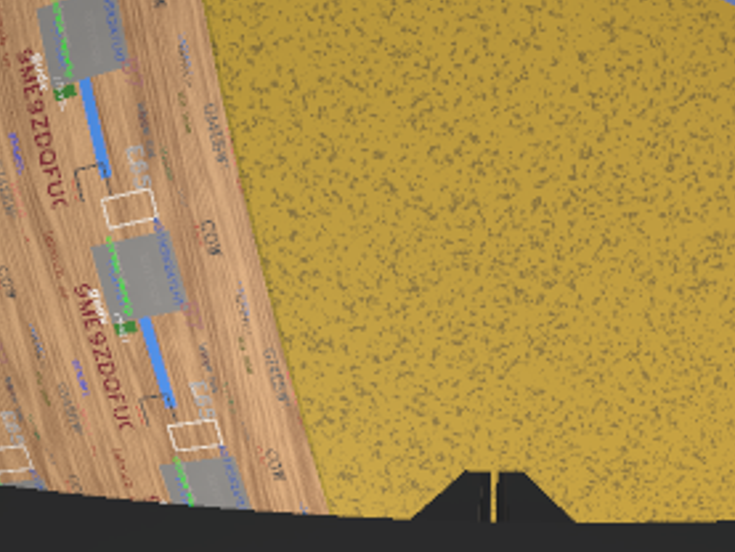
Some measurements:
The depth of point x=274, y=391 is 45.5 inches.
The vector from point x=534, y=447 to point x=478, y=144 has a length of 3.7 inches.
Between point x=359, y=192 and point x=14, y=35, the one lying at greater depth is point x=14, y=35.
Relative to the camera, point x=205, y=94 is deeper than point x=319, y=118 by 32.4 inches.
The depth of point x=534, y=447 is 10.0 inches.
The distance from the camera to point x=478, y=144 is 9.1 inches.
